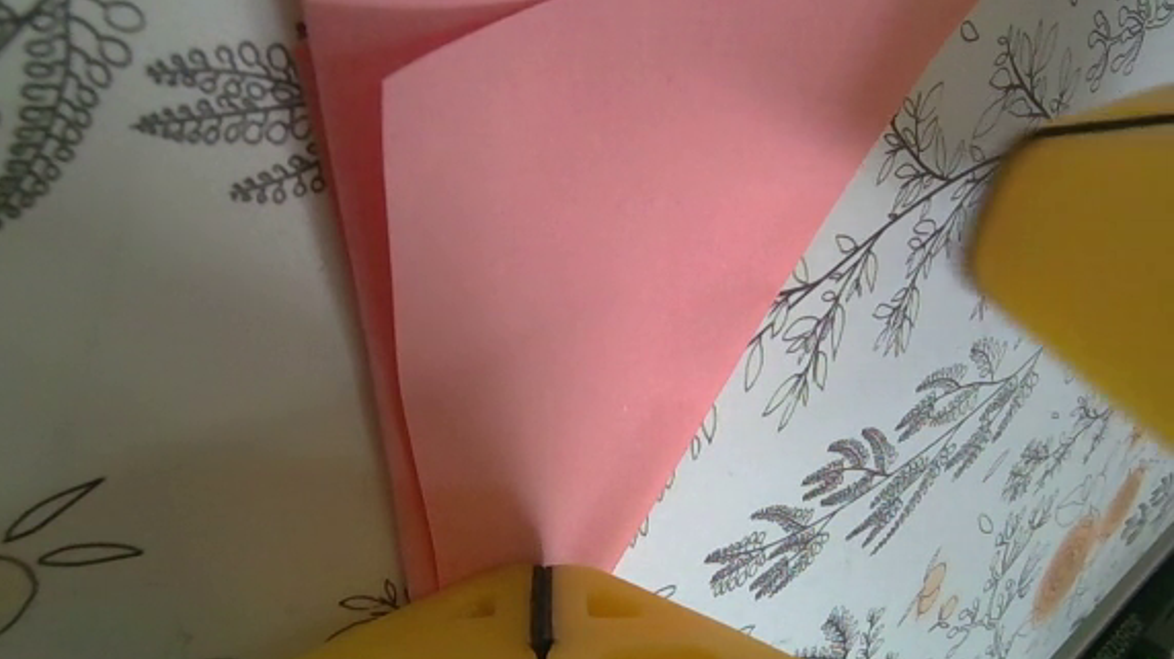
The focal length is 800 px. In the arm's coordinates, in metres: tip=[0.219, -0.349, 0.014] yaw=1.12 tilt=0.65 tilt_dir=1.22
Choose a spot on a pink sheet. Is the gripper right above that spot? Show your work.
Pink sheet: at (614, 46)
Where the gripper would land: (528, 595)
Gap right in the picture ≈ 0.009 m
Gap up in the picture ≈ 0.061 m
Picture right, in the arm's axes = (cos(yaw), sin(yaw)) = (cos(1.12), sin(1.12)) = (0.436, 0.900)
Picture up, in the arm's axes = (-sin(yaw), cos(yaw)) = (-0.900, 0.436)
Move = gap right * picture right + gap up * picture up = 0.009 * (0.436, 0.900) + 0.061 * (-0.900, 0.436) = (-0.051, 0.035) m
Goal = tip + move = (0.219, -0.349) + (-0.051, 0.035) = (0.168, -0.314) m
Distance to move = sqrt((-0.051)^2 + 0.035^2) = 0.062 m
Lined up (within 0.02 m)? 0.062 >= 0.02, so no
